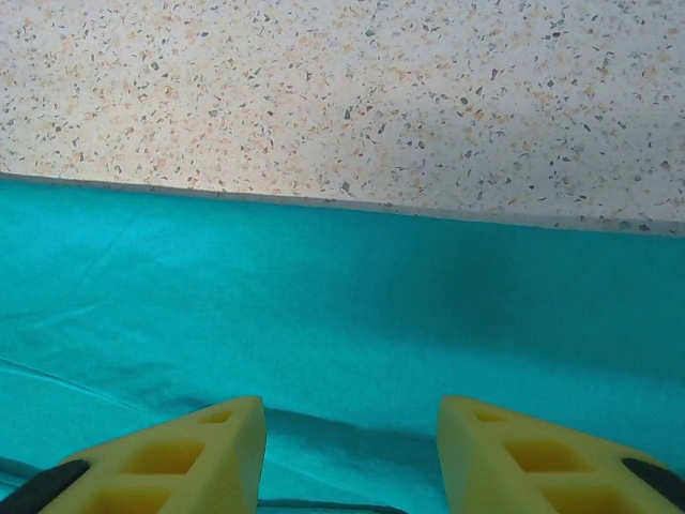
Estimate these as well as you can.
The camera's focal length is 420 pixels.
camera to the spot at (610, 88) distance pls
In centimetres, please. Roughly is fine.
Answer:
16 centimetres
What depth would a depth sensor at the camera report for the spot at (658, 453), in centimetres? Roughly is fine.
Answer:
13 centimetres
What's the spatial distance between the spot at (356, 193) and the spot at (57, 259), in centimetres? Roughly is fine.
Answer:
14 centimetres
